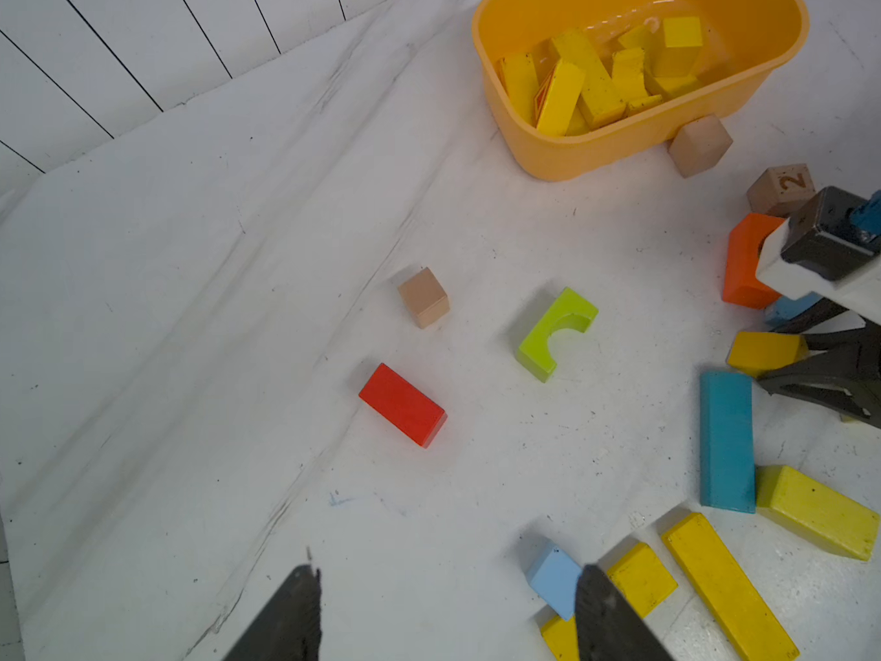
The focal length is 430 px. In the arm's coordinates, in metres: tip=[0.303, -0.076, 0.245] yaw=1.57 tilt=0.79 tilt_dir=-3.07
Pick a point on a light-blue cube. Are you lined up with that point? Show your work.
Light-blue cube: at (555, 570)
Spot straight below the gripper: (457, 521)
Gap right in the picture ~ 0.062 m
Gap up in the picture ~ -0.025 m
Picture right, in the arm's axes = (cos(yaw), sin(yaw)) = (cos(1.57), sin(1.57)) = (0.001, 1.000)
Picture up, in the arm's axes = (-sin(yaw), cos(yaw)) = (-1.000, 0.001)
Move = gap right * picture right + gap up * picture up = 0.062 * (0.001, 1.000) + (-0.025) * (-1.000, 0.001) = (0.025, 0.062) m
Goal = tip + move = (0.303, -0.076) + (0.025, 0.062) = (0.328, -0.014) m
Length of the move = sqrt(0.025**2 + 0.062**2) = 0.067 m
Lined up (within 0.02 m)? 0.067 >= 0.02, so no
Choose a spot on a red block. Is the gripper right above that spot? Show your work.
Red block: at (391, 394)
Spot straight below the gripper: (457, 521)
Gap right in the picture ~ -0.045 m
Gap up in the picture ~ 0.081 m
Picture right, in the arm's axes = (cos(yaw), sin(yaw)) = (cos(1.57), sin(1.57)) = (0.001, 1.000)
Picture up, in the arm's axes = (-sin(yaw), cos(yaw)) = (-1.000, 0.001)
Move = gap right * picture right + gap up * picture up = -0.045 * (0.001, 1.000) + 0.081 * (-1.000, 0.001) = (-0.081, -0.045) m
Goal = tip + move = (0.303, -0.076) + (-0.081, -0.045) = (0.222, -0.121) m
Length of the move = sqrt((-0.081)**2 + (-0.045)**2) = 0.093 m
Lined up (within 0.02 m)? 0.093 >= 0.02, so no
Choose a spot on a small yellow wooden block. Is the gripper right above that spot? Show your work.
Small yellow wooden block: at (762, 642)
Spot straight below the gripper: (457, 521)
Gap right in the picture ~ 0.188 m
Gap up in the picture ~ -0.065 m
Picture right, in the arm's axes = (cos(yaw), sin(yaw)) = (cos(1.57), sin(1.57)) = (0.001, 1.000)
Picture up, in the arm's axes = (-sin(yaw), cos(yaw)) = (-1.000, 0.001)
Move = gap right * picture right + gap up * picture up = 0.188 * (0.001, 1.000) + (-0.065) * (-1.000, 0.001) = (0.065, 0.188) m
Goal = tip + move = (0.303, -0.076) + (0.065, 0.188) = (0.368, 0.112) m
Length of the move = sqrt(0.065**2 + 0.188**2) = 0.199 m
Lined up (within 0.02 m)? 0.199 >= 0.02, so no
